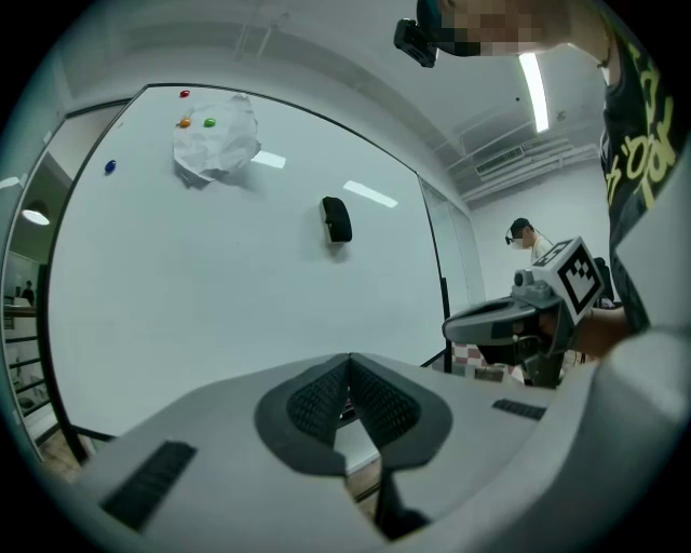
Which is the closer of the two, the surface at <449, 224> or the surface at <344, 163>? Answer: From the camera's viewpoint, the closer of the surface at <449, 224> and the surface at <344, 163> is the surface at <344, 163>.
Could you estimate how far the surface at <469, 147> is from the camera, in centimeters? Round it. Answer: Measured from the camera, the surface at <469, 147> is 193 centimeters away.
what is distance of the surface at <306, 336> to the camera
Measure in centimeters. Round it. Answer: The surface at <306, 336> lies at roughly 30 centimeters from the camera.
